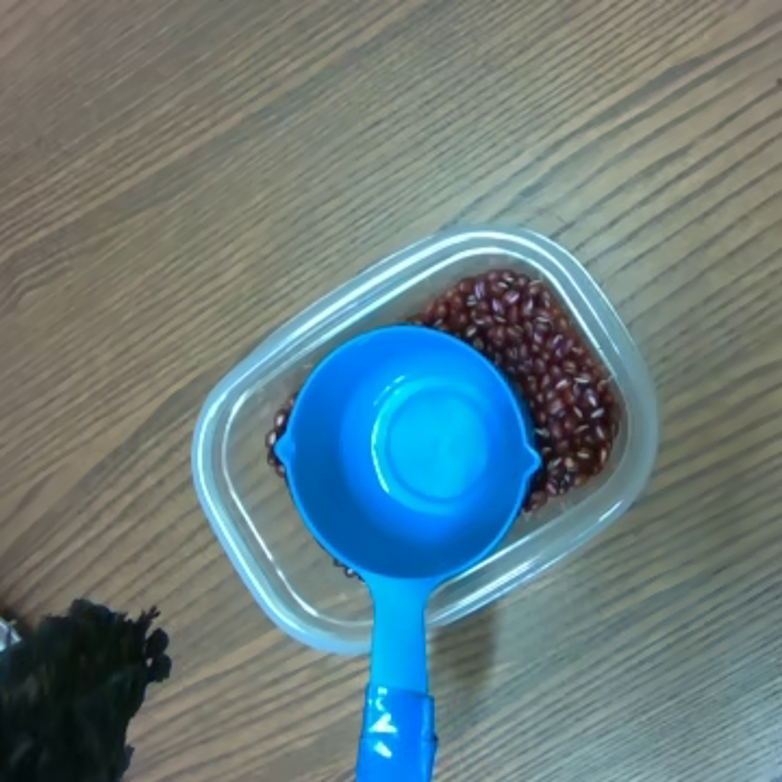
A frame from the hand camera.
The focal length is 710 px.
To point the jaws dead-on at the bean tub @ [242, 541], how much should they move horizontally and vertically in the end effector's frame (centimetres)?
Aligning the claw with the bean tub @ [242, 541] in the end effector's frame takes 9.0 centimeters left and 8.5 centimeters down.
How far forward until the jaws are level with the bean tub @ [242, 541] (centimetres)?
The remaining forward travel before the fingers are even with the bean tub @ [242, 541] is 13.5 centimeters.
